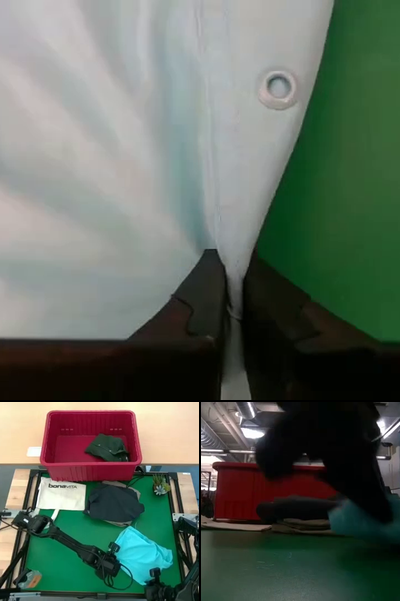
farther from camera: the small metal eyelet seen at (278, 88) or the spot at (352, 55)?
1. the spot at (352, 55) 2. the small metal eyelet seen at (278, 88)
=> 1
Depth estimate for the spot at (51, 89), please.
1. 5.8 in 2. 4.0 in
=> 1
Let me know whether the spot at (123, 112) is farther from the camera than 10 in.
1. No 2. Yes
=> 1
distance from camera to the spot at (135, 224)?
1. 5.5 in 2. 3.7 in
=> 1
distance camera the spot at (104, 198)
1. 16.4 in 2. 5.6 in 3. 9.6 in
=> 2
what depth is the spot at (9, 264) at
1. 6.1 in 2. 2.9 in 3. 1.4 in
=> 1
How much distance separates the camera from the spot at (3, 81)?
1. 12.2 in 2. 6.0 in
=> 2
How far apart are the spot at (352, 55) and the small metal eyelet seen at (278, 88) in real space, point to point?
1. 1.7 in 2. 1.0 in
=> 1
